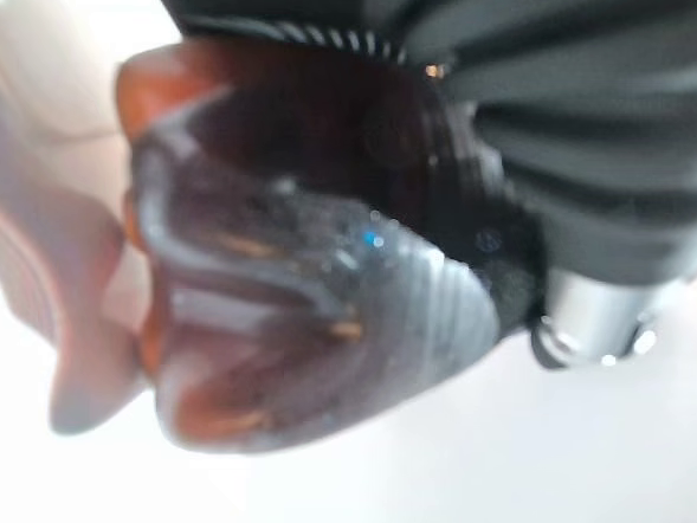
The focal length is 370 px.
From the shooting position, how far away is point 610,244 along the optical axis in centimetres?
7.7

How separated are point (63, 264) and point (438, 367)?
0.342 ft

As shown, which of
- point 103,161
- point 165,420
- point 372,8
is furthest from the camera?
point 103,161

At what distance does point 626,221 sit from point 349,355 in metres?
0.066

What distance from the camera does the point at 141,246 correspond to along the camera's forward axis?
0.079m

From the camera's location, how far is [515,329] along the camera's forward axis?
0.109 m

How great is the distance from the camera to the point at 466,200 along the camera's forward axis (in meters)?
0.091

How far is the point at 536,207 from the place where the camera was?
82 mm

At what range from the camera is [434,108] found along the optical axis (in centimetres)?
8.6

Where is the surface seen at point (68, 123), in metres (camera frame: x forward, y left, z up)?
(0.141, 0.099, 0.048)

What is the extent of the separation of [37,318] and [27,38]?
11.5 centimetres

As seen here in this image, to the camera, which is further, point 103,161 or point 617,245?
point 103,161

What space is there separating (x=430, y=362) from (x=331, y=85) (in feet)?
0.246

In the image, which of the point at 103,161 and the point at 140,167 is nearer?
the point at 140,167

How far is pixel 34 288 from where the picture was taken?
0.100 m

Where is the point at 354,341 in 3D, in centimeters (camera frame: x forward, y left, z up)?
(9.3, -0.2, -2.0)

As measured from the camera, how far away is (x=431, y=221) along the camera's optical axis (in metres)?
0.091

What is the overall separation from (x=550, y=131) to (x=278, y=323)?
0.068 m

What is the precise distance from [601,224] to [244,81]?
7.7 cm

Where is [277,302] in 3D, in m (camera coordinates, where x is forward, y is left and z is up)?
(0.085, 0.016, -0.009)

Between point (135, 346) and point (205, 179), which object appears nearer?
point (205, 179)

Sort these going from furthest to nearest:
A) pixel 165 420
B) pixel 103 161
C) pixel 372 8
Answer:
pixel 103 161 > pixel 165 420 > pixel 372 8

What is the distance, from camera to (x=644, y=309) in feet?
0.293
